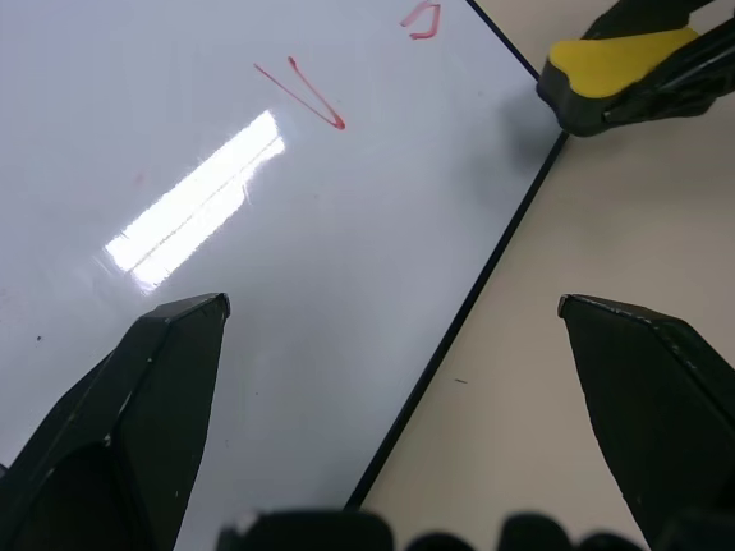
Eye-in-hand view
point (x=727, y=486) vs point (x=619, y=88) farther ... point (x=619, y=88)
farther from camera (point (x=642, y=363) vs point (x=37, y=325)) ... point (x=37, y=325)
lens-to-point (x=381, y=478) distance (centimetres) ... 16.4
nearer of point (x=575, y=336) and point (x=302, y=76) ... point (x=575, y=336)
